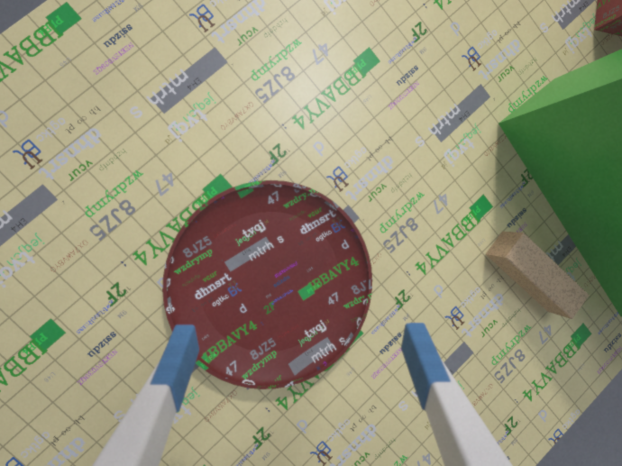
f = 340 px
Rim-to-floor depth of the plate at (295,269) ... 1.1 cm
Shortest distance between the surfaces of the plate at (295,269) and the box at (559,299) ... 10.6 cm
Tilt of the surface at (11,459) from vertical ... 90°
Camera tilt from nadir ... 12°
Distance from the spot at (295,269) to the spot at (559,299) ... 21.3 cm
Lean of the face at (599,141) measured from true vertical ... 0°
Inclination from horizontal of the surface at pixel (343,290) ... 16°
